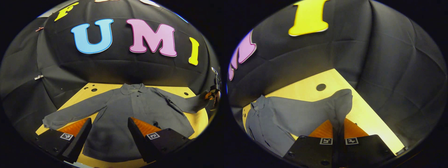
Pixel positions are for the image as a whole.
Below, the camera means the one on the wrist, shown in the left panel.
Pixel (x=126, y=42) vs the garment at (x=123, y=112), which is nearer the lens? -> The garment at (x=123, y=112).
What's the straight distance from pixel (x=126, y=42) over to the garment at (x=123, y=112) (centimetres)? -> 48.5 cm.
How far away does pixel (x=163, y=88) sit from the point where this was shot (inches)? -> 21.4 in.
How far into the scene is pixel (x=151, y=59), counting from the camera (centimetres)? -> 44.9 cm.
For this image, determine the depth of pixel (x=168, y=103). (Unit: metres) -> 0.356 m.
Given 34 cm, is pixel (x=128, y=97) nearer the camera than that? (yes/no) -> No.
